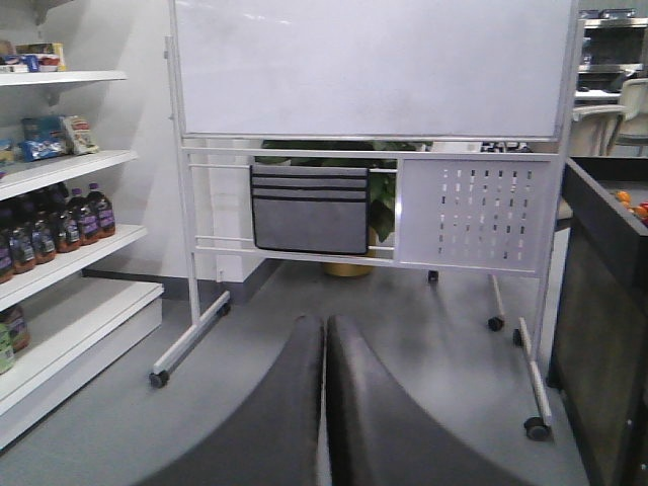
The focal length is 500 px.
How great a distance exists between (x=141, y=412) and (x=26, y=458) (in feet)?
1.05

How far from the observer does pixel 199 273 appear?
7.423ft

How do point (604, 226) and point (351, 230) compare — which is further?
point (351, 230)

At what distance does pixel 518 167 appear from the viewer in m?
1.46

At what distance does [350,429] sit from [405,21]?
4.966ft

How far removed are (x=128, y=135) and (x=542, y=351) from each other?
185.0 cm

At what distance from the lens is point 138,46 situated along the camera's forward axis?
79.09 inches

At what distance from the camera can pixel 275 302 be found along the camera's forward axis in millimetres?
2301

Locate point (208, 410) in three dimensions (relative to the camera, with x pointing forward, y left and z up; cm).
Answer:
(159.5, 35.8, -57.7)

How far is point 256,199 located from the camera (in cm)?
168.2

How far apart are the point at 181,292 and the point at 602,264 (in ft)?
5.67

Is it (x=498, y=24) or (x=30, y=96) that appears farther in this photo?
(x=30, y=96)

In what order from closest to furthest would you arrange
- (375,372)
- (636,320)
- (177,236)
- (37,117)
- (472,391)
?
(375,372) < (636,320) < (472,391) < (37,117) < (177,236)

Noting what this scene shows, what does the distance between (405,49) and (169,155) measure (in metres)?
1.12

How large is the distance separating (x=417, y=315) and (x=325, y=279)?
553 millimetres

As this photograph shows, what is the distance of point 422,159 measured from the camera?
1517 millimetres

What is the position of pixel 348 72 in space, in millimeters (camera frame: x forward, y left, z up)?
(1501, -82, 466)

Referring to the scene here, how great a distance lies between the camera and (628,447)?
0.98 metres

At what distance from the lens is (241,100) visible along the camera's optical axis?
1.60 meters

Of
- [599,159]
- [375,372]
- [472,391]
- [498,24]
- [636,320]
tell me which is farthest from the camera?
[472,391]

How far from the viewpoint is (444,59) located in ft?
4.70

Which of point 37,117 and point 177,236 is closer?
point 37,117

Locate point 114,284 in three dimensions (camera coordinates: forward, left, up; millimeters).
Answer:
(2109, 862, -234)
